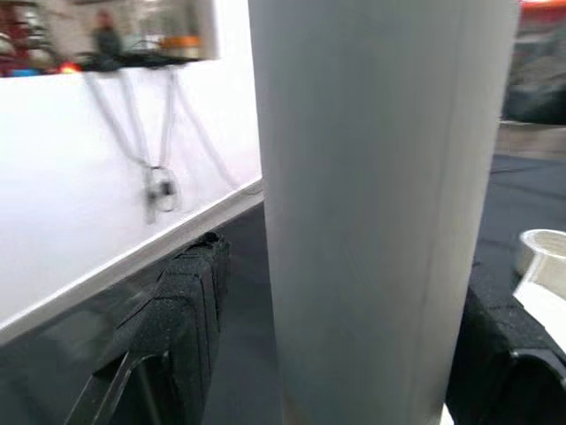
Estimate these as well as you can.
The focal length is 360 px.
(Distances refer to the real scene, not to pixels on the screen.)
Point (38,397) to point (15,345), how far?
6.7 cm.

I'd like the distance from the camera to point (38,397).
24.6 cm.

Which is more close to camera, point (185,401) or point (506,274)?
Point (185,401).

